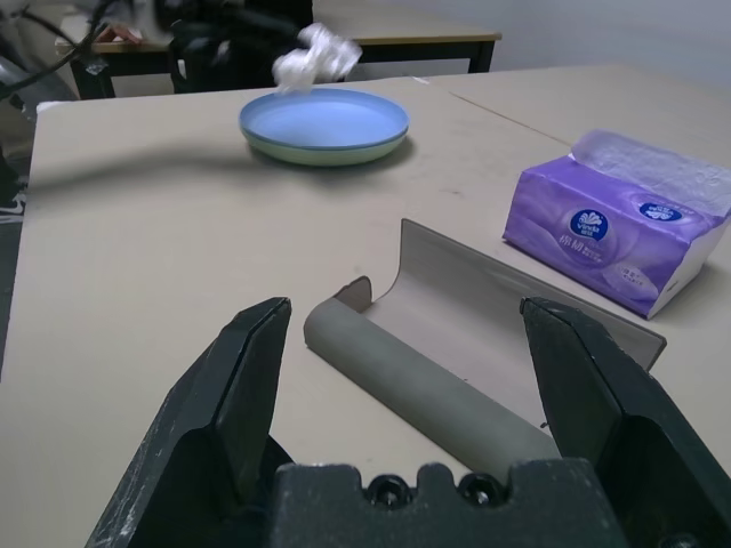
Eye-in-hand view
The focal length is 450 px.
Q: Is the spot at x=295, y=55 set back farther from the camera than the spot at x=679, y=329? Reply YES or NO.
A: YES.
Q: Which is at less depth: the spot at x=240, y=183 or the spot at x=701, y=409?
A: The spot at x=701, y=409 is closer.
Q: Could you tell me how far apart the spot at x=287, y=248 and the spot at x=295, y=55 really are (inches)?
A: It comes to 6.3 inches.
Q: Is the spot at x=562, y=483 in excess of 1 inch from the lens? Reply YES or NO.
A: YES.
